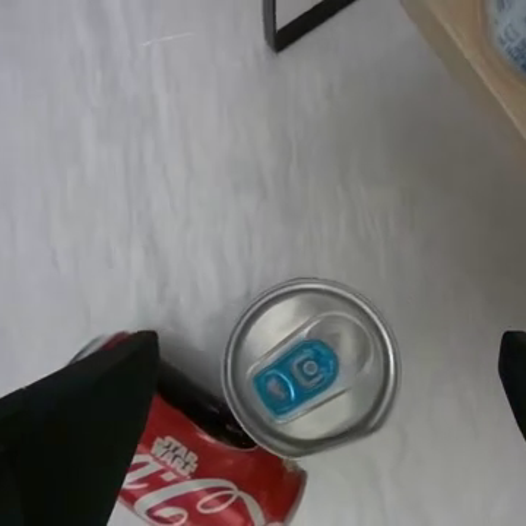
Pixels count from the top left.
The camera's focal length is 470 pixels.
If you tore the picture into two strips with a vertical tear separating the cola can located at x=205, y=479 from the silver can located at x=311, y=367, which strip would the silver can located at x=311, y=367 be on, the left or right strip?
right
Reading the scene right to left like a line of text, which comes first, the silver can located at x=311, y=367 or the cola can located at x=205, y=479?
the silver can
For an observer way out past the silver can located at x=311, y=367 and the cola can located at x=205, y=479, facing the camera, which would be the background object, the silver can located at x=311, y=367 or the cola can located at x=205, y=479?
the silver can
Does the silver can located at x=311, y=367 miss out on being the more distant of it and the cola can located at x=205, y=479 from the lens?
yes
